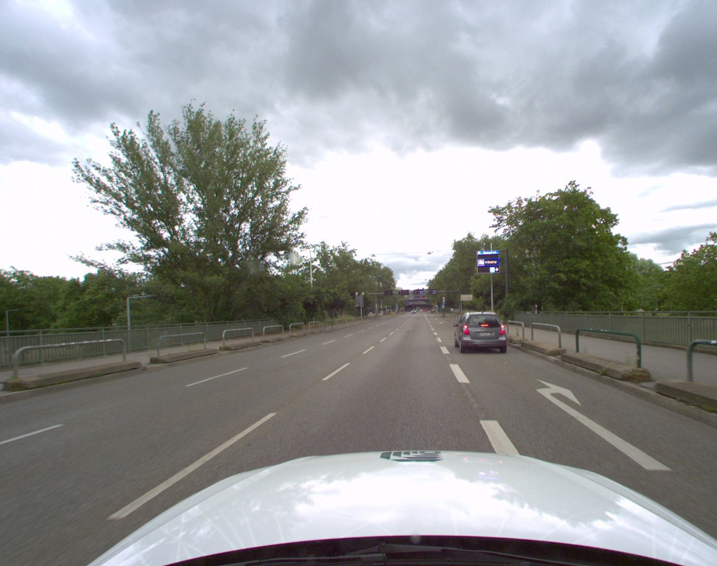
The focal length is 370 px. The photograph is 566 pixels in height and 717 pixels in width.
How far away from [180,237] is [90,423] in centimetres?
2378

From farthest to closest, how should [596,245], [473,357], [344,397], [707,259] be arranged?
[707,259], [596,245], [473,357], [344,397]

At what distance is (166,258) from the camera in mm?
29390

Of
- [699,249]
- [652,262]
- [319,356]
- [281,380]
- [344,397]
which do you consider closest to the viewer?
[344,397]

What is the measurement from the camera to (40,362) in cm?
1436

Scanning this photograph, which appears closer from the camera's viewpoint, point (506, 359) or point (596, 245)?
point (506, 359)

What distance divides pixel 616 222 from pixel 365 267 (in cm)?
4215

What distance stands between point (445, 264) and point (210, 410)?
7386cm

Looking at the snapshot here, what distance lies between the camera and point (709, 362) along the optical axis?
8079mm

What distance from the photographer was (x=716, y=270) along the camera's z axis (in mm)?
45065

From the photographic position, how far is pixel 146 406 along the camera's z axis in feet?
23.3

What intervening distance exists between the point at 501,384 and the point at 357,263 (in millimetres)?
62599

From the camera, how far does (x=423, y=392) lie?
6.90 m

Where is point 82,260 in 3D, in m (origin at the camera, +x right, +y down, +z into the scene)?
(-17.21, -1.31, 26.18)

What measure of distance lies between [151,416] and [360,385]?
364 centimetres

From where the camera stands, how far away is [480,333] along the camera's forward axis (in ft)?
41.2

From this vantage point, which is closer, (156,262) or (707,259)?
(156,262)

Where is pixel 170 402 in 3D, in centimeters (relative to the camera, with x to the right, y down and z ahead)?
(-343, 221, 725)

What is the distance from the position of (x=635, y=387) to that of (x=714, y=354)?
566 cm

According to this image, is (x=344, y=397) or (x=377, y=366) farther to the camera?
(x=377, y=366)

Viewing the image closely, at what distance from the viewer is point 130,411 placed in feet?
21.9

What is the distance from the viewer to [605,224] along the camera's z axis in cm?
3153

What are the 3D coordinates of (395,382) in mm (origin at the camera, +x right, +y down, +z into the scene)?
(852, 2192, 8074)
